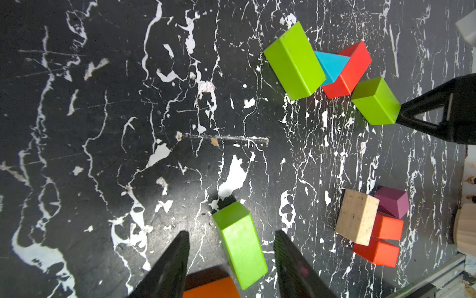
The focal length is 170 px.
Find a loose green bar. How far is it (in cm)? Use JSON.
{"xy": [239, 242], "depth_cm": 14.1}
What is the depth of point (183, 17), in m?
0.14
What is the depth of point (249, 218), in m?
0.14
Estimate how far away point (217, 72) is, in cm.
15.7
